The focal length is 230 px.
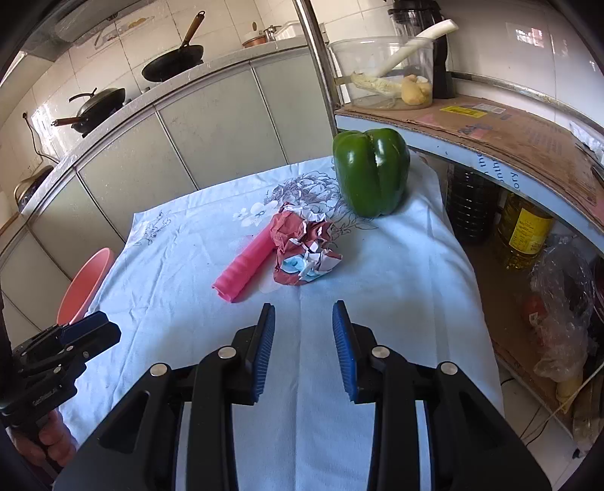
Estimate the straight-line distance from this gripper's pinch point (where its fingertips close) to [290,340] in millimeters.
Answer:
48

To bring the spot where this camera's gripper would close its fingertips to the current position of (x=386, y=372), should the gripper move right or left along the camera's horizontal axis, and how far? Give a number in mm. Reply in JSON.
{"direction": "right", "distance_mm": 27}

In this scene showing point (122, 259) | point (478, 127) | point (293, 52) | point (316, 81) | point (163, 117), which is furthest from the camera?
point (316, 81)

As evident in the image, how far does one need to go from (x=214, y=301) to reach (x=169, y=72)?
1057mm

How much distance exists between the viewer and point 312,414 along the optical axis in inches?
4.72

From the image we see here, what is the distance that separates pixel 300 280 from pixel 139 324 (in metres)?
0.204

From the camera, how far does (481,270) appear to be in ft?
1.586

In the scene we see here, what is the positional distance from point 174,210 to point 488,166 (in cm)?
51.6

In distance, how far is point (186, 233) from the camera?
0.315 metres

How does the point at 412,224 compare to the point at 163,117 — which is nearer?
the point at 412,224

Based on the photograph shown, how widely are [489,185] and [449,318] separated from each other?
1.692 ft

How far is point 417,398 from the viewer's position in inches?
2.45

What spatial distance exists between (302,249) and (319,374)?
93 mm

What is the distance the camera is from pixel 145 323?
21.3 centimetres

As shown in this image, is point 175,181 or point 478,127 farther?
point 175,181

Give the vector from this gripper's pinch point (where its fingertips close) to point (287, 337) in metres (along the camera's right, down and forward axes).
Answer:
(-0.013, 0.031, 0.037)

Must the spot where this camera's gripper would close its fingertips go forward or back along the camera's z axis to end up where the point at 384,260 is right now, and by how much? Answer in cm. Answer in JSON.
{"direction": "forward", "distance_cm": 6.1}

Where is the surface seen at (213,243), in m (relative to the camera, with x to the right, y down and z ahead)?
(-0.114, -0.007, 0.280)

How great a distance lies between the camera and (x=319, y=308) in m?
0.177

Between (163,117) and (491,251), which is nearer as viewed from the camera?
(491,251)

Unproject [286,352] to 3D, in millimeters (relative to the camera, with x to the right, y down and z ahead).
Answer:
(-12, 75, 158)

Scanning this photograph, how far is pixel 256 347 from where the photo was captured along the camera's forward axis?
0.082 meters

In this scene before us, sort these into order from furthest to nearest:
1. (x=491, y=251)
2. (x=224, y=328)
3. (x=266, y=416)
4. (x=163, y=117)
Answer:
(x=163, y=117)
(x=491, y=251)
(x=224, y=328)
(x=266, y=416)

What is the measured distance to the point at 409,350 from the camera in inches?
5.16

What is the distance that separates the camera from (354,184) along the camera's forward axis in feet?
0.664

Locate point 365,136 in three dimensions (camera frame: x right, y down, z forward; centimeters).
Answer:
(5.7, -10.2, 18.9)

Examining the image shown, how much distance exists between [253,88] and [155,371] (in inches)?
37.61
